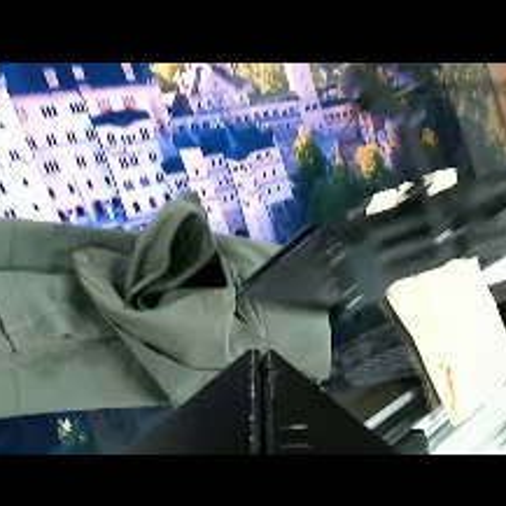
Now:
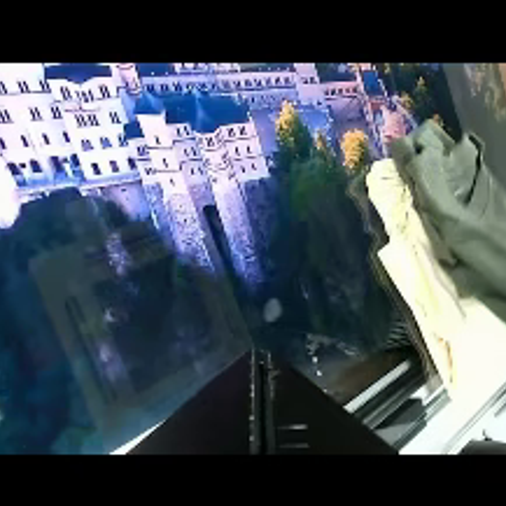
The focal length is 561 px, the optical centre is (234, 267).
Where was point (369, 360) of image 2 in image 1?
[372, 390]
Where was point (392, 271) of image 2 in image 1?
[396, 303]
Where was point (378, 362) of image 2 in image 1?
[382, 393]
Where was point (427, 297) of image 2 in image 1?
[430, 329]
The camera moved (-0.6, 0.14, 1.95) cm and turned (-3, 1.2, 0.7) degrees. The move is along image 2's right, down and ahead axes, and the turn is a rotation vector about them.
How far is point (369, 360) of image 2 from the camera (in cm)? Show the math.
Match in image 1: (372, 390)
Lens distortion: small
Without the rotation = (372, 390) rotated by (3, -1.2, -0.7) degrees = (360, 357)
Parallax in x = 360 - 369 = -9 px, too small to triangulate
Estimated depth ~ 64.7 cm
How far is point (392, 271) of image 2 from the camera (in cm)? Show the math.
Match in image 1: (396, 303)
Lens distortion: small
Without the rotation = (396, 303) rotated by (3, -1.2, -0.7) degrees = (383, 272)
Parallax in x = 383 - 392 = -9 px, too small to triangulate
Estimated depth ~ 66.8 cm
